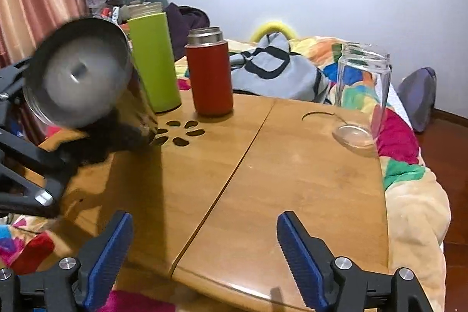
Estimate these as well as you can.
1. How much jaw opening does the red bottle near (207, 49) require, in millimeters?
56 millimeters or so.
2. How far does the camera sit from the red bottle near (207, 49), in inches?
About 11.2 inches from the camera.
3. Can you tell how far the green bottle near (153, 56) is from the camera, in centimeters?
33.2 centimeters from the camera.
